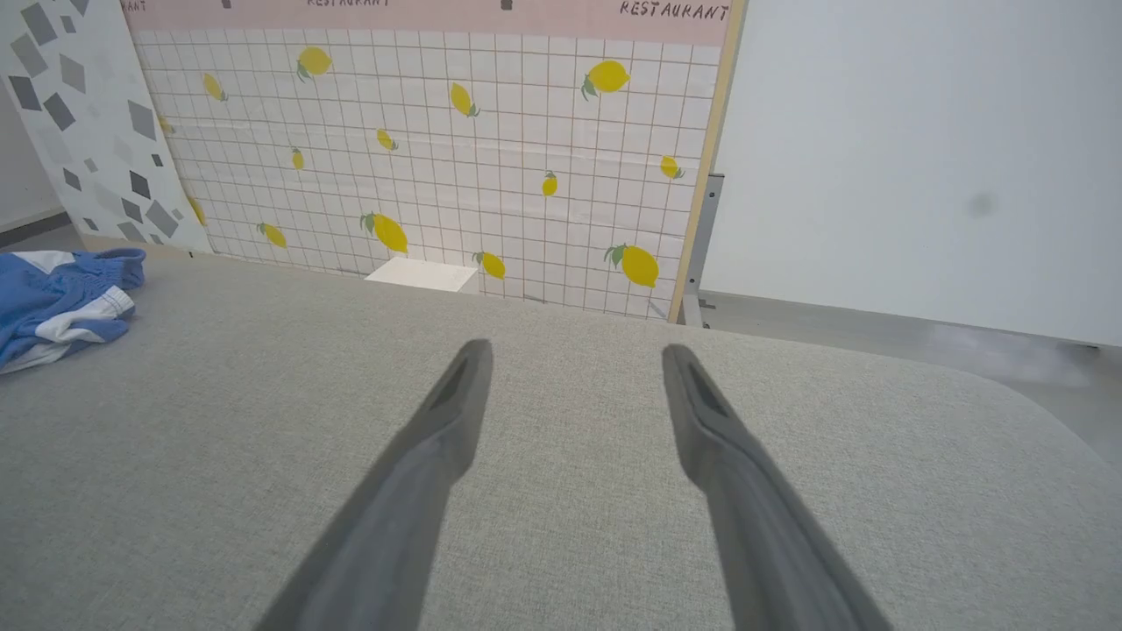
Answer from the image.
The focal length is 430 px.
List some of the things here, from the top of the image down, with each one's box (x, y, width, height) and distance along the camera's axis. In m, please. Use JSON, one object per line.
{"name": "white board", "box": [701, 0, 421, 345], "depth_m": 0.838}
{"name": "lemon print backdrop panel", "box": [134, 21, 586, 298], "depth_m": 0.864}
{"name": "white board", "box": [365, 257, 115, 37], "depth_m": 1.001}

